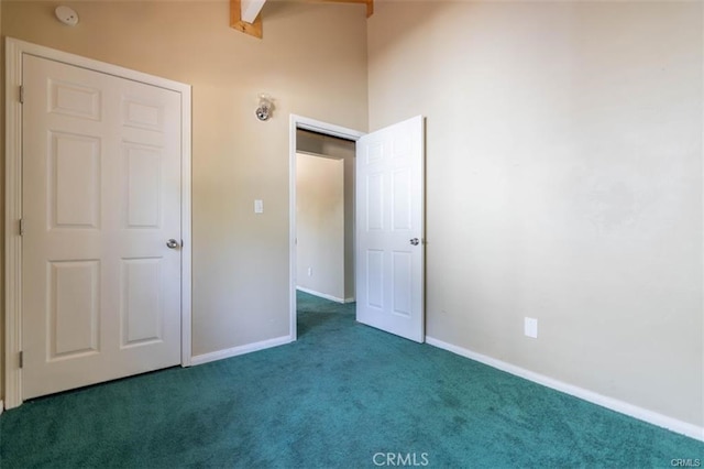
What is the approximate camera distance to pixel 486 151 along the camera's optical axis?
2.42 metres

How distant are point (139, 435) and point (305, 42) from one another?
313 cm

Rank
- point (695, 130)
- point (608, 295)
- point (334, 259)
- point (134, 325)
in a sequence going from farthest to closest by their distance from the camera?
point (334, 259) → point (134, 325) → point (608, 295) → point (695, 130)

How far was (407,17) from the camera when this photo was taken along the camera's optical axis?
9.92ft

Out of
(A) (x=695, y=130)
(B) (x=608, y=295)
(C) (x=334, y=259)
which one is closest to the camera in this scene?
(A) (x=695, y=130)

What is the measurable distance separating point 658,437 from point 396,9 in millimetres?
3664

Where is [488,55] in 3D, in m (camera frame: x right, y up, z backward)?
(1.01, 1.31, -2.40)

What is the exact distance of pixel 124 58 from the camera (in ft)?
6.95

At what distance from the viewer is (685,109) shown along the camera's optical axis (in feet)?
5.19

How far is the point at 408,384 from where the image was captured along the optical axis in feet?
6.79

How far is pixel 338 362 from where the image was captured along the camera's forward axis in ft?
7.91

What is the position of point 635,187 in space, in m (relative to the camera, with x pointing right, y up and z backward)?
(1.50, 0.25, -1.73)

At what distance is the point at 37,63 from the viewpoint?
185 cm

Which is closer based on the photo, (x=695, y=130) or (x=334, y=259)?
(x=695, y=130)

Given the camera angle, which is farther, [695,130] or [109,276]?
[109,276]

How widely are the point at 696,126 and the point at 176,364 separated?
3327mm

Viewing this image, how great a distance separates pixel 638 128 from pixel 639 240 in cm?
59

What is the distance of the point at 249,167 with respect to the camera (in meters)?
2.64

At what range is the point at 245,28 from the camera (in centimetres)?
262

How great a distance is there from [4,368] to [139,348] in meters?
0.62

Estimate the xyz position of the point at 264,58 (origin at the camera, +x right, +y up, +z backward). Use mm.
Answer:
(-735, 1475, -2744)

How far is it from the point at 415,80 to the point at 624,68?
61.9 inches
